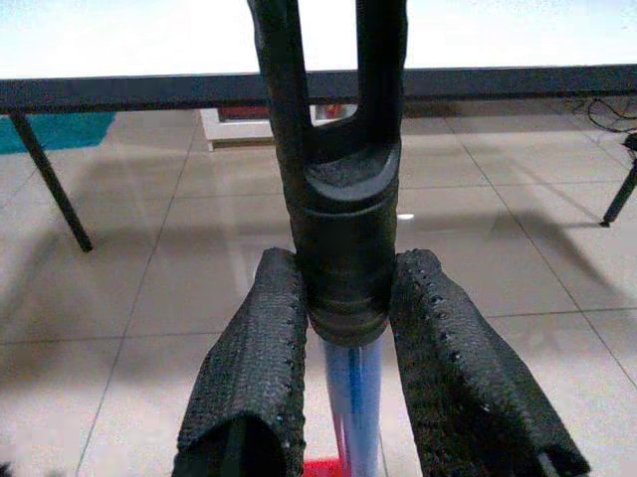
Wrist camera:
> Which of the two, the surface at (335, 160) or the surface at (625, 354), is further from the camera?
the surface at (625, 354)
> Estimate the camera's range to the surface at (389, 191). A rough figure will do.
0.08 meters
> the depth at the surface at (140, 18)? A rough figure will do.
0.33 meters
> What distance is the surface at (32, 379) from the camera at? A rough figure will do.
0.87 meters
